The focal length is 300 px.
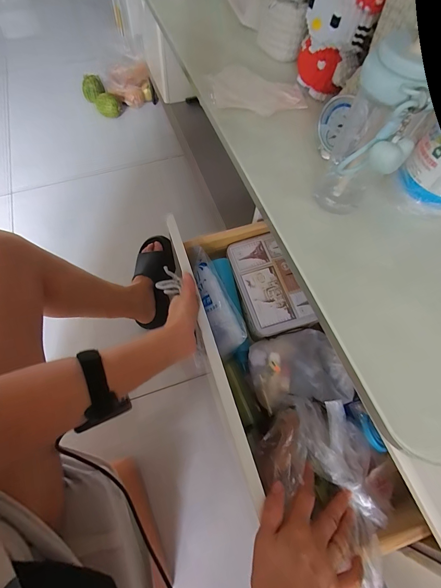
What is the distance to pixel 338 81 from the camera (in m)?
0.528

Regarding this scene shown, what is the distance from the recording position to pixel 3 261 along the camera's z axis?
0.384 metres

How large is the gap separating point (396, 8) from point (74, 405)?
0.608 meters

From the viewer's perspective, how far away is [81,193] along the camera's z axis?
1052mm

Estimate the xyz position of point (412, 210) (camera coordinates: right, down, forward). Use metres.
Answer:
(0.273, -0.122, 0.443)

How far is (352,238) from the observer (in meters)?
0.517

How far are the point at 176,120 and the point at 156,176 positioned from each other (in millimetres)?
203

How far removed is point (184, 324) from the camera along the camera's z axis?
0.382 metres

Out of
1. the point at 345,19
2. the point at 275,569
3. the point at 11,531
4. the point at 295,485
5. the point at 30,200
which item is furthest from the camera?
the point at 30,200

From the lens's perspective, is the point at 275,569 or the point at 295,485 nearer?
the point at 275,569

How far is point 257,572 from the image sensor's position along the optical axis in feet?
1.012

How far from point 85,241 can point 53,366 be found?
3.057ft

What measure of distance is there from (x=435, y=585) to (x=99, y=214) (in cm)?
134.0

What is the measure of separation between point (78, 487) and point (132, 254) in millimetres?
877

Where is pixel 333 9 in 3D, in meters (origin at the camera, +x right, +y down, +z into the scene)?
(0.175, -0.447, 0.448)

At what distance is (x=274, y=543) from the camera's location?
324 millimetres

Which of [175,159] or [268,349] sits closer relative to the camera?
[268,349]

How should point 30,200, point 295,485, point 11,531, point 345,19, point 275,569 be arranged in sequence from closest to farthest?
point 11,531 < point 275,569 < point 295,485 < point 345,19 < point 30,200

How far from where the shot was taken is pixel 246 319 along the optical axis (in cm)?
55.4

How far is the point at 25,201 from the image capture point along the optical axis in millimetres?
1017

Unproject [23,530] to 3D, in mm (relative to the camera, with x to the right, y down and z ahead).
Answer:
(-193, 228, 294)

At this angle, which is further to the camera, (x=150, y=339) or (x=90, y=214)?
(x=90, y=214)

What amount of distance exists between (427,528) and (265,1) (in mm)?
904
